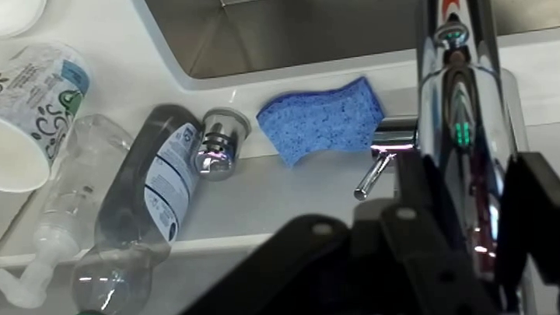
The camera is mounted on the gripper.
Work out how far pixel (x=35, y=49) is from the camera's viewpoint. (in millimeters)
525
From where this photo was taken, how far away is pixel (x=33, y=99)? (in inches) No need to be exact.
19
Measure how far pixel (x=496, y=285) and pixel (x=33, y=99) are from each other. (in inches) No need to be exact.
17
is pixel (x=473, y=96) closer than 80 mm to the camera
no
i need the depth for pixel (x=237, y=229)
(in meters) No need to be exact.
0.54
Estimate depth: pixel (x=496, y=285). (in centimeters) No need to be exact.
15
